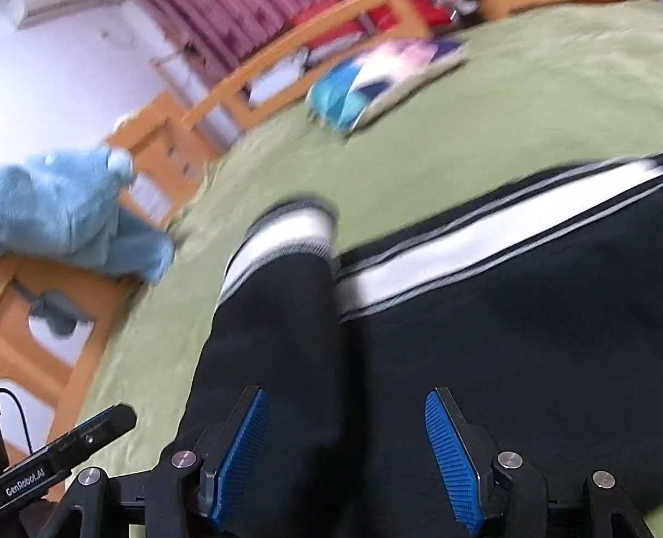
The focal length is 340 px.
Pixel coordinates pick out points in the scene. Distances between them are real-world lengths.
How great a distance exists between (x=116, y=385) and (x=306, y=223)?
507 mm

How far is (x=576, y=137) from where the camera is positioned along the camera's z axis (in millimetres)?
281

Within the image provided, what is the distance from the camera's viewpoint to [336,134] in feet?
2.172

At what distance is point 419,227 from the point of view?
0.260m

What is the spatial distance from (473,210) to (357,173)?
0.269m

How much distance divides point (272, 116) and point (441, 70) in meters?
0.672

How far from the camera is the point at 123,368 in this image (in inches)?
20.78

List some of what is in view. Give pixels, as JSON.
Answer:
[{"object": "light blue garment", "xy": [61, 214]}]

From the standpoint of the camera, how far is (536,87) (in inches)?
15.48

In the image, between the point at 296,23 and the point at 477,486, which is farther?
the point at 296,23

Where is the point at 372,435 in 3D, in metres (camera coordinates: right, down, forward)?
(0.024, 0.097, 0.180)

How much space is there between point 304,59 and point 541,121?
73.15 inches

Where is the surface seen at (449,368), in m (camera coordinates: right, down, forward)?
(0.070, 0.058, 0.185)

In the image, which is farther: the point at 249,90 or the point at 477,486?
the point at 249,90

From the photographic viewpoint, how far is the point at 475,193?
0.309 meters

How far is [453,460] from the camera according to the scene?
0.077m

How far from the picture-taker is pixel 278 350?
0.223 m

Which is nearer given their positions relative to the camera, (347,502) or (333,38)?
(347,502)
